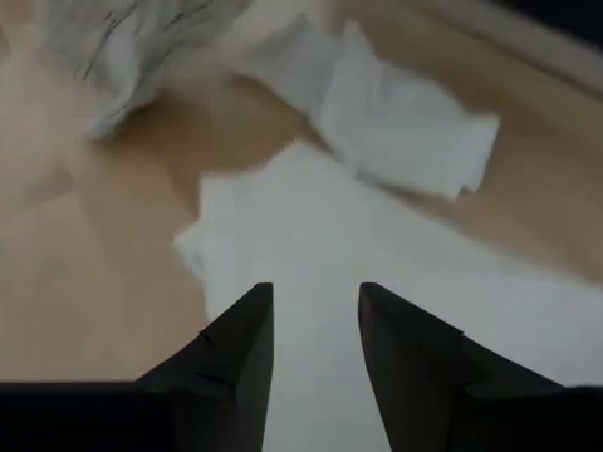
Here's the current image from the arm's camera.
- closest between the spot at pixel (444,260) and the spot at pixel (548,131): The spot at pixel (444,260).
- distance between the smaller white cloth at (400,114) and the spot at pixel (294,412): 17.1 cm.
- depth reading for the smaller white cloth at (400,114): 23.9 cm.
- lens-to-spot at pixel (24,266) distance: 18.2 cm.
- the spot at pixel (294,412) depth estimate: 14.6 cm.
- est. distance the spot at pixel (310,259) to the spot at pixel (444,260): 6.2 cm.
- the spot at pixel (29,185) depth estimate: 21.2 cm.
